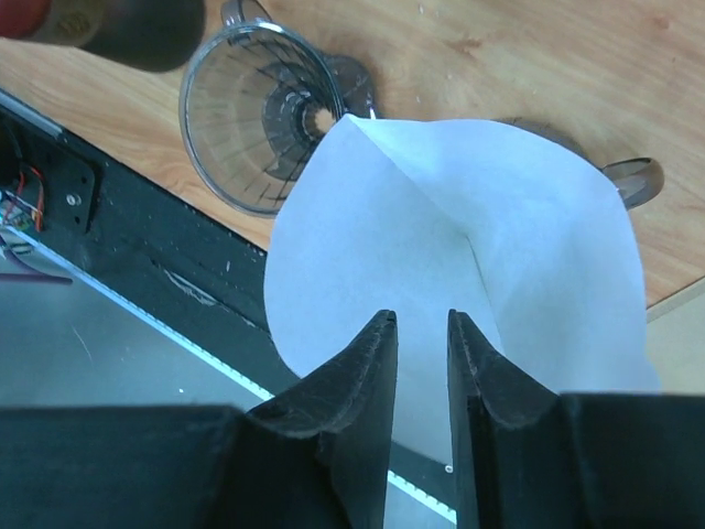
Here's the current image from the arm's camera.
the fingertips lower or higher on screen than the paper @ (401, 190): lower
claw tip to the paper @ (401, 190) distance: 4.0 cm
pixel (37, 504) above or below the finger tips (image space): below
